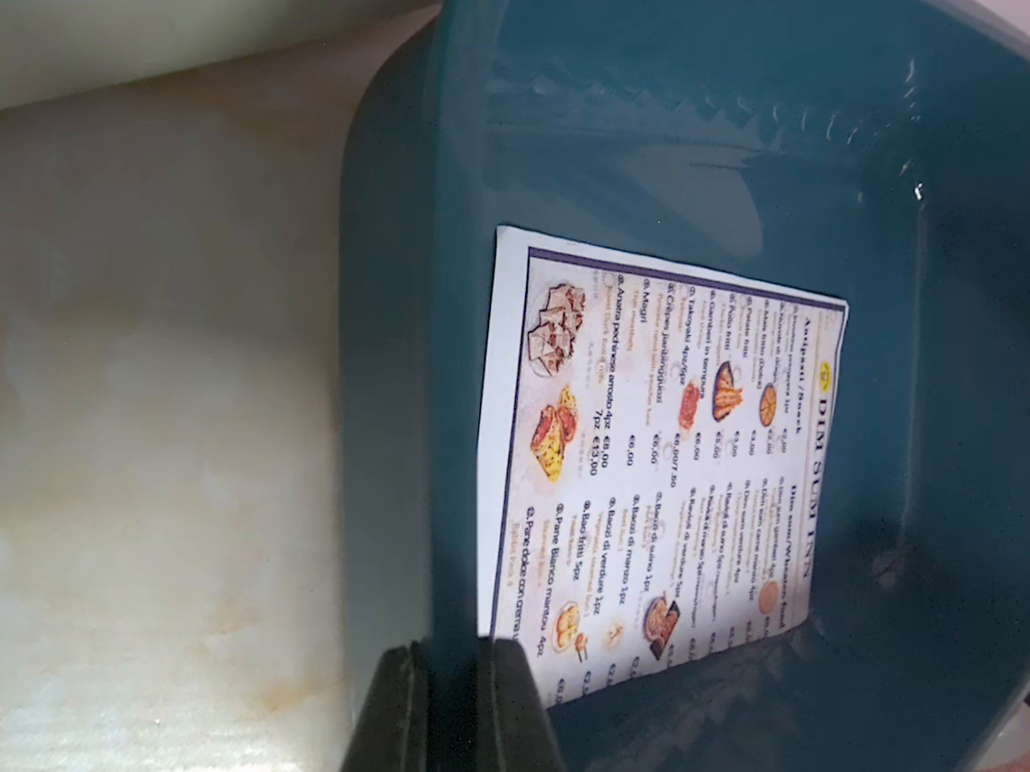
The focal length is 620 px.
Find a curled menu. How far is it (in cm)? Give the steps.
Location: (656, 373)
Endpoints: (617, 682), (673, 263)
Size in pixels = √((673 - 617)² + (682 - 263)²) = 423 px
Actual size ≈ 13.6 cm
Distance = focal length · actual size / size in pixels = 620 · 13.6 / 423 = 19.9 cm
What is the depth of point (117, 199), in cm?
12.0
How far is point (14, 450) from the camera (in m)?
0.11
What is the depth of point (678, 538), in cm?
22.2
